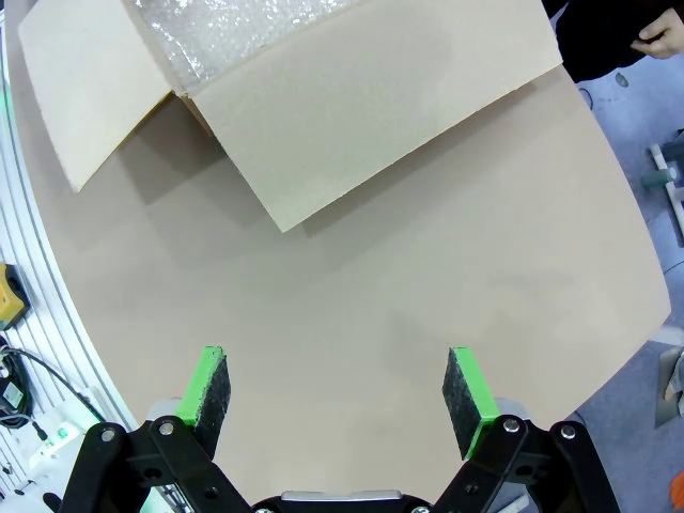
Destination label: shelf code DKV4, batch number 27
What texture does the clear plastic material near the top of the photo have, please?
Shiny, bumpy and bubbly

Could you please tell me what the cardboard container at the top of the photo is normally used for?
It is normally used for packing, storing or shipping items.

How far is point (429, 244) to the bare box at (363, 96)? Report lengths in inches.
5.6

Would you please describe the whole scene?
A black gripper with green-edged fingers is held open over a plain beige surface, with an open cardboard box holding clear plastic wrap at the top. A metal frame with some cables and devices is on the left, and a bluish-grey floor and part of a person's hand are visible on the right.

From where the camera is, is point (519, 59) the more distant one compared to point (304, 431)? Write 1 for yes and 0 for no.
0

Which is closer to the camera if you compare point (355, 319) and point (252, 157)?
point (252, 157)

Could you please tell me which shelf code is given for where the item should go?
The item should go to shelf code DKV4.

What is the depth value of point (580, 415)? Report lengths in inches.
44.2

